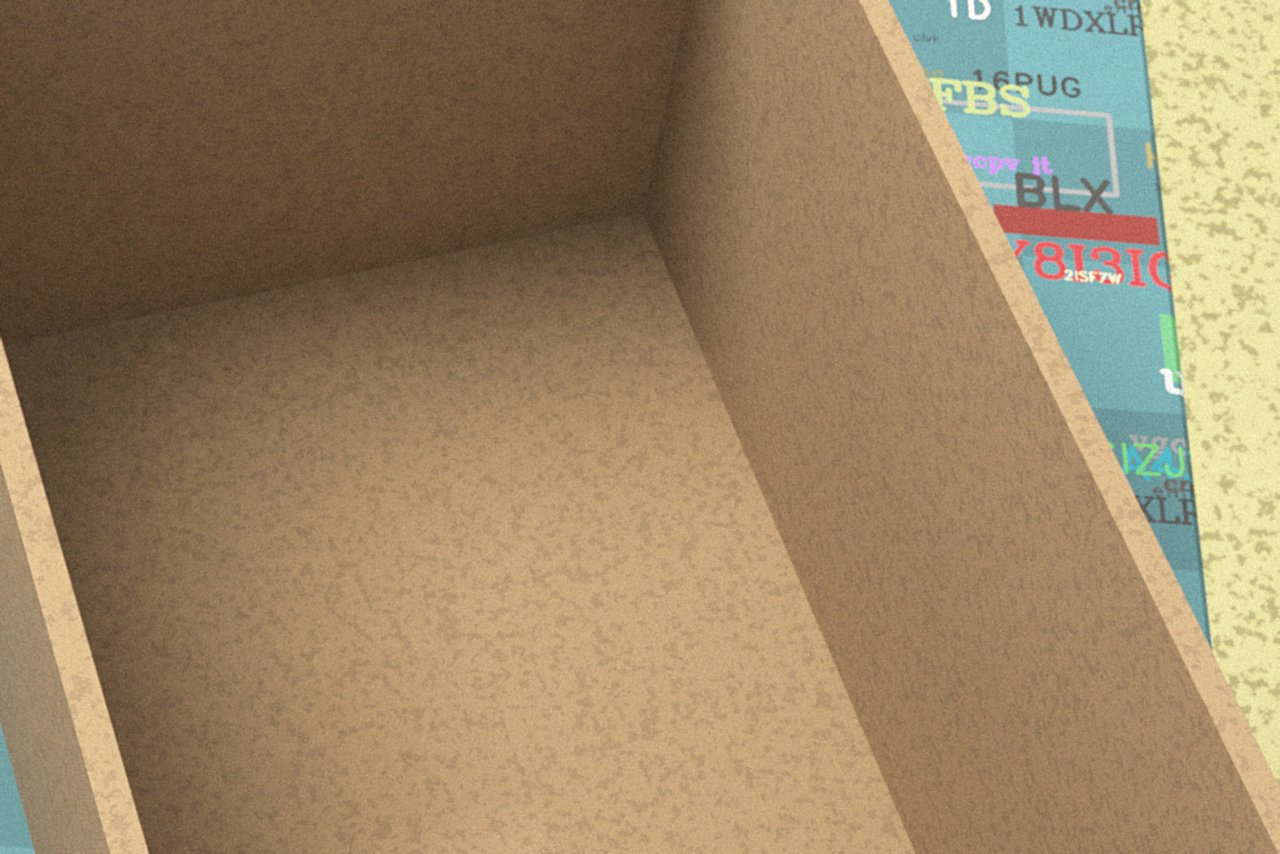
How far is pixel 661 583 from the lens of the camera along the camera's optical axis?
74.4 cm

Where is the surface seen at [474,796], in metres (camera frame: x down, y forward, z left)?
(0.086, 0.707, 0.038)

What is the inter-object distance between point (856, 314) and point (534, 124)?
0.122 meters

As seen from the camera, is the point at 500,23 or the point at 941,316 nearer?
the point at 941,316

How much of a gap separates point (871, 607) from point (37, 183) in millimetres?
217

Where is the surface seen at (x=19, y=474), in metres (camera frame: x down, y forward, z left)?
(0.008, 0.545, 0.111)

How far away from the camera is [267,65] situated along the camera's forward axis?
70.2cm

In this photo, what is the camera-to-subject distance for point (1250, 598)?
154.3 centimetres

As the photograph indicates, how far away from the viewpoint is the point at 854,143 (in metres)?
0.652

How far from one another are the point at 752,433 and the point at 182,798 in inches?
6.63

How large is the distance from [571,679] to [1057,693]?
152 millimetres

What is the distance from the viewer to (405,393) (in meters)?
0.765

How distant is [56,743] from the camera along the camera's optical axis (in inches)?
22.20

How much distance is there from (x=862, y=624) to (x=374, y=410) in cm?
13.7

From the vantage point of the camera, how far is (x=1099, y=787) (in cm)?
60.3

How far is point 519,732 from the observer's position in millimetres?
717

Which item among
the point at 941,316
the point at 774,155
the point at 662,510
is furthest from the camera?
the point at 662,510

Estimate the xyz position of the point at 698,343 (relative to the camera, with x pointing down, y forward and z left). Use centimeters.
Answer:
(-2.1, 78.5, -1.5)

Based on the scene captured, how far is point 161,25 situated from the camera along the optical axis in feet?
2.225

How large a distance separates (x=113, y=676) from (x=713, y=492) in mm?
155

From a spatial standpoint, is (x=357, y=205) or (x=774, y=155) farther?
(x=357, y=205)

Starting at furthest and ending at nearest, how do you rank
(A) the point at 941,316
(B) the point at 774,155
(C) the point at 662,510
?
(C) the point at 662,510 > (B) the point at 774,155 > (A) the point at 941,316
